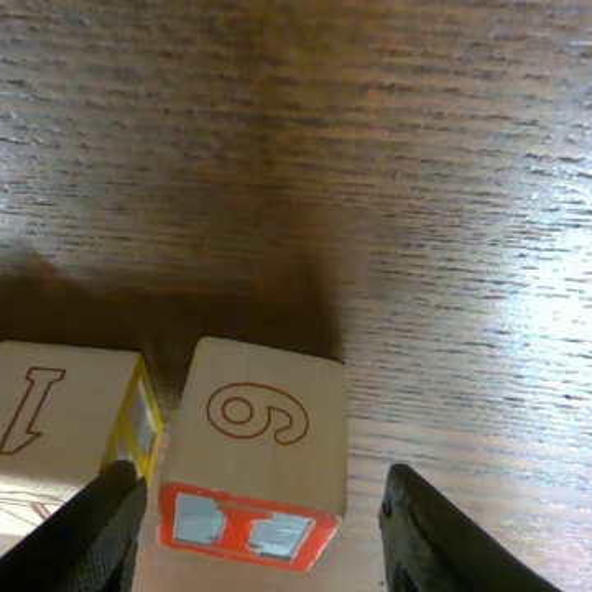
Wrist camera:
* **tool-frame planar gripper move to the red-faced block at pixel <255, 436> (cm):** 0.0 to the left and 1.2 up
